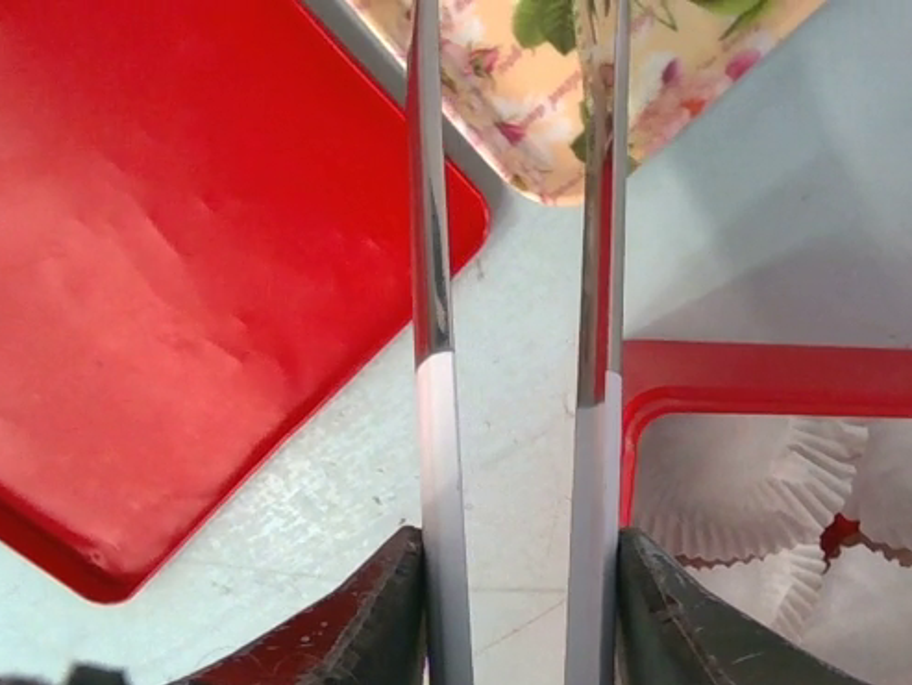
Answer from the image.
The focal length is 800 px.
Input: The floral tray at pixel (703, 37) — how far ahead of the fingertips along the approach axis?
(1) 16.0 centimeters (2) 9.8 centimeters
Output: (1)
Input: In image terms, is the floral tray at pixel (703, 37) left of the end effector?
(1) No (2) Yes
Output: (1)
